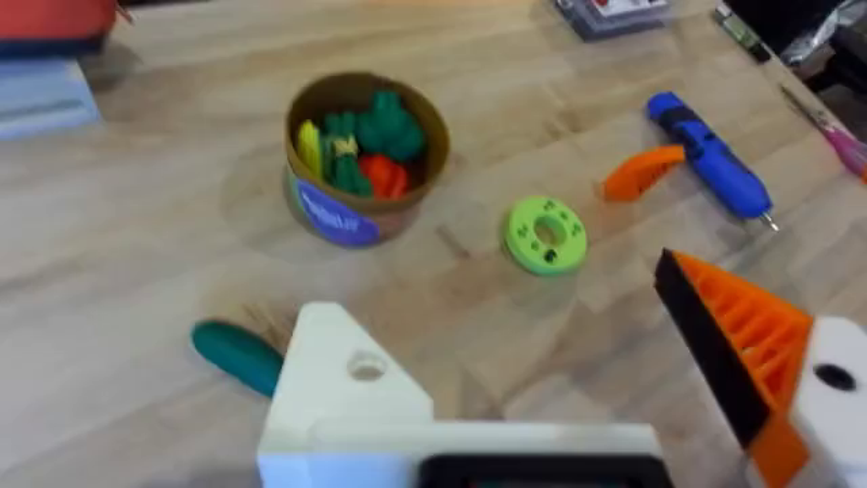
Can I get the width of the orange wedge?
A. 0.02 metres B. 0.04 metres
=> B
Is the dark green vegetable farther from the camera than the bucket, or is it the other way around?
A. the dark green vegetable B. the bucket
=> B
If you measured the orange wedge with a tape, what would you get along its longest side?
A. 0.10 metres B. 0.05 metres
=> A
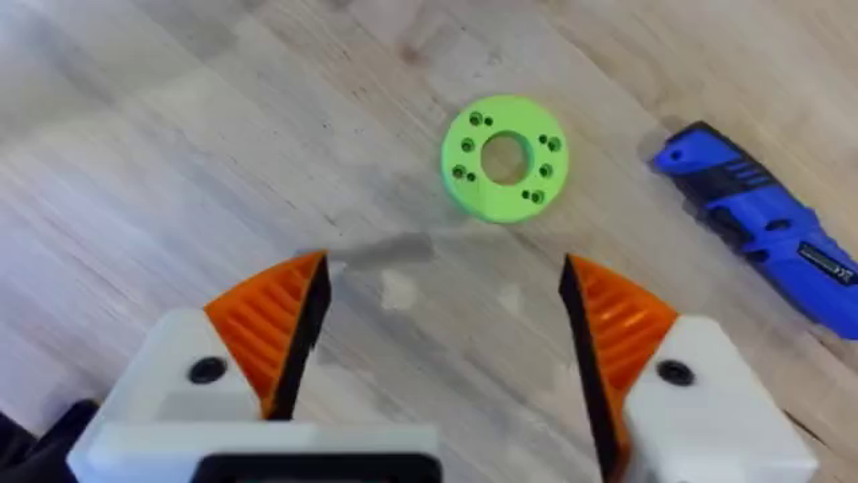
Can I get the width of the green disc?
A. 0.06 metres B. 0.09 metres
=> B
